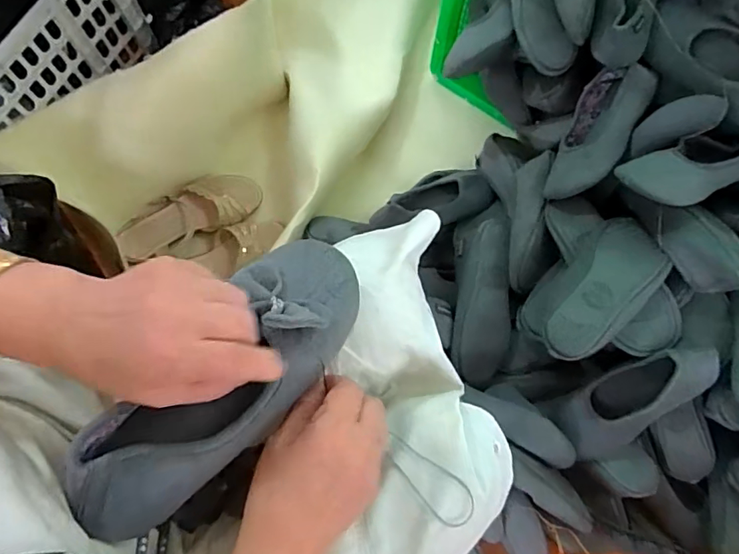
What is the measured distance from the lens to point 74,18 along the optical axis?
0.767 meters

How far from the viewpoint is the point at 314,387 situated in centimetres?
37.1

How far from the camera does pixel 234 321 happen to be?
0.300m

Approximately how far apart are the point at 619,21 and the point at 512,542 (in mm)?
704

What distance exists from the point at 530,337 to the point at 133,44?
2.697 ft

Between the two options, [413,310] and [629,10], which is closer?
[413,310]

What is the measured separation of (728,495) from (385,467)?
2.078 feet

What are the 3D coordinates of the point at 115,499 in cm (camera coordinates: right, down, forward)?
(-16.1, 14.1, 32.8)

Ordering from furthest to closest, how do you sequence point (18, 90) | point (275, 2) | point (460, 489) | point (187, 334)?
point (275, 2) > point (18, 90) > point (460, 489) > point (187, 334)

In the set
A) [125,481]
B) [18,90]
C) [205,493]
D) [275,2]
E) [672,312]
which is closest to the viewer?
[125,481]

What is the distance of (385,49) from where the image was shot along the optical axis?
93.7 cm

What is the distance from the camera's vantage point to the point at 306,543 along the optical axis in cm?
31.2

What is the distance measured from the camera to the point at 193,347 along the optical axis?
0.282 m

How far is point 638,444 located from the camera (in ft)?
2.368

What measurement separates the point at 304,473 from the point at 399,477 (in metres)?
0.089

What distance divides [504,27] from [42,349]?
2.267 feet

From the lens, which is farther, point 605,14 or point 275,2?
point 275,2

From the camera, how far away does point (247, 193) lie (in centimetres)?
87.4

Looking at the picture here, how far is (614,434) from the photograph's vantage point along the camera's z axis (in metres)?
0.688

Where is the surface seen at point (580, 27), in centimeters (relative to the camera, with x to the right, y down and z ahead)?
(28.8, -33.9, 69.3)

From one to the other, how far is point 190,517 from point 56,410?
127 mm

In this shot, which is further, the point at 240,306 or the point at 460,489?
the point at 460,489

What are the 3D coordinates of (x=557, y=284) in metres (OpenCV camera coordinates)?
(0.244, 0.010, 0.658)
